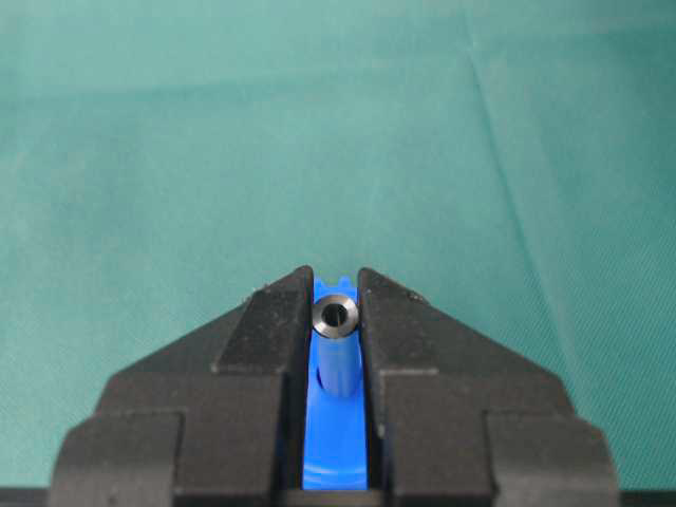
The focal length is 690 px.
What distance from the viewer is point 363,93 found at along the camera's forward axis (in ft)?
1.03

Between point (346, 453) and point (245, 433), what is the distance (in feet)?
0.40

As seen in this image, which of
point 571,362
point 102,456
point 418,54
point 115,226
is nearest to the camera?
point 102,456

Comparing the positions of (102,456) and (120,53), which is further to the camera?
(120,53)

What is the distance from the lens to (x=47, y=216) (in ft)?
0.94

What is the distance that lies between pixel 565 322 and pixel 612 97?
0.12 metres

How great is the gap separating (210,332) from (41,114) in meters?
0.24

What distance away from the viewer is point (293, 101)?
0.31m

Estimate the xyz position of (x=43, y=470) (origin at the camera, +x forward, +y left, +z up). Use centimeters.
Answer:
(23.9, 10.1, -7.2)

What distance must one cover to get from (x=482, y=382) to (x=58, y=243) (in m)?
0.23

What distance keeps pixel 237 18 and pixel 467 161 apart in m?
0.14

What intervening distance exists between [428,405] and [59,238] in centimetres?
23.3

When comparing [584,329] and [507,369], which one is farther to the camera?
[584,329]

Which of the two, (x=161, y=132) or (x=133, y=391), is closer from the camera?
(x=133, y=391)

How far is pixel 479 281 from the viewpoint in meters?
0.27

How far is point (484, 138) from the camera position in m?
0.30

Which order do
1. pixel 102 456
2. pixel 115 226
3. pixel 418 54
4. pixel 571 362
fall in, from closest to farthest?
pixel 102 456 < pixel 571 362 < pixel 115 226 < pixel 418 54

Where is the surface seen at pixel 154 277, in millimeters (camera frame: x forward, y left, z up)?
(273, 71, -5)

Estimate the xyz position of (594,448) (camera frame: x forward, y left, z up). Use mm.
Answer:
(79, -30, -21)

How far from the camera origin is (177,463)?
0.257 feet

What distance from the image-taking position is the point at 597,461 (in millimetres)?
79

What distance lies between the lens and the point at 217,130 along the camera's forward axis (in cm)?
30.7

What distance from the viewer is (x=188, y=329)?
0.26m
